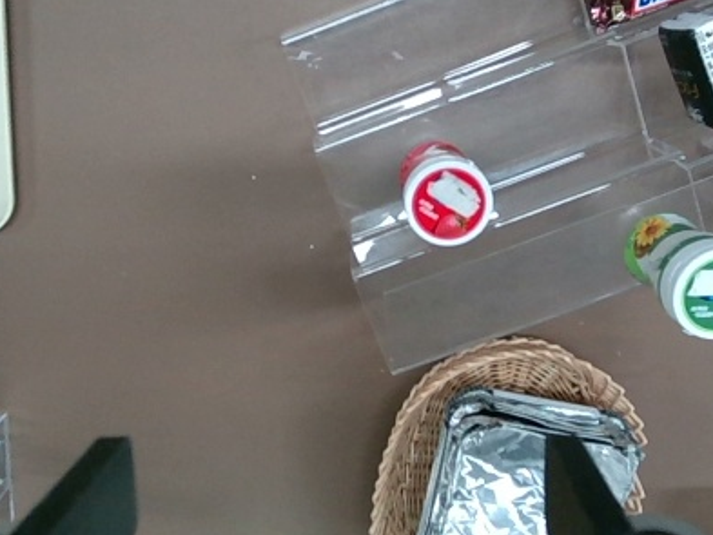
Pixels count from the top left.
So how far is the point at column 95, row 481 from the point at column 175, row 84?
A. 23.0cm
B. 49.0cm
B. 49.0cm
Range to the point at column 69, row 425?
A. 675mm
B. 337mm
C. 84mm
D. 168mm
A. 675mm
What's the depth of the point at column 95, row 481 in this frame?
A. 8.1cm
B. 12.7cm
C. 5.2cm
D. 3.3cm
B. 12.7cm
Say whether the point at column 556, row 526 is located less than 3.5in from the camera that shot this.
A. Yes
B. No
B. No
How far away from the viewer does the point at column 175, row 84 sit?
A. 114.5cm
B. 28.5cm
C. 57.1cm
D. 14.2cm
C. 57.1cm
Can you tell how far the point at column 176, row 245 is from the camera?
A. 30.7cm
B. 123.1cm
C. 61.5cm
C. 61.5cm
